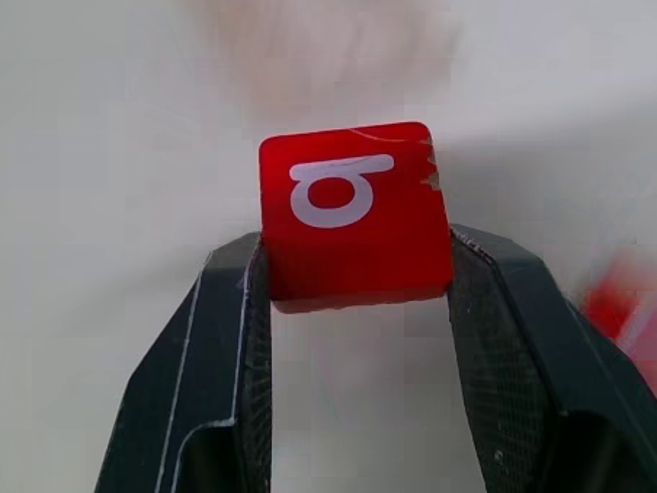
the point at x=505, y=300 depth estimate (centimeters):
7.1
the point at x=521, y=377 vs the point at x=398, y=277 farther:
point at x=398, y=277
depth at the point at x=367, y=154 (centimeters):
10.4
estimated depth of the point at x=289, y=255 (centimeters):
9.7
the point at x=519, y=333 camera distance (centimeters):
6.6
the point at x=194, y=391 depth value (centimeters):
6.2
